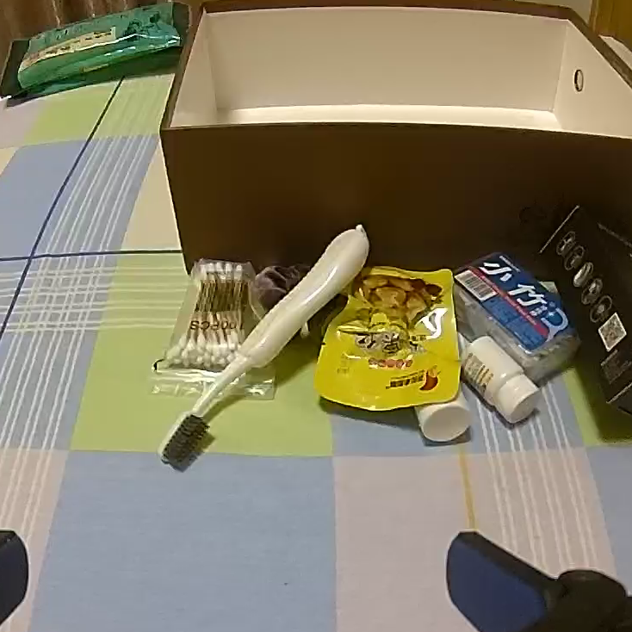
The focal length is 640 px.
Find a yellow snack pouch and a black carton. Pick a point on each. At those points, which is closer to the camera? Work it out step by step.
Yellow snack pouch: pixel (388, 341), depth ~ 34.8 cm
Black carton: pixel (631, 323), depth ~ 29.3 cm
Depths: 29.3 < 34.8
Answer: black carton
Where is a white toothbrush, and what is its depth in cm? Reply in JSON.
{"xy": [279, 327], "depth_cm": 35.4}
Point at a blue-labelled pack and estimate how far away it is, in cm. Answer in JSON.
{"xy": [517, 313], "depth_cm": 35.4}
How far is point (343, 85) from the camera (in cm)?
55.2
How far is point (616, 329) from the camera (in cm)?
30.1
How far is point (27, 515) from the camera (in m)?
0.33
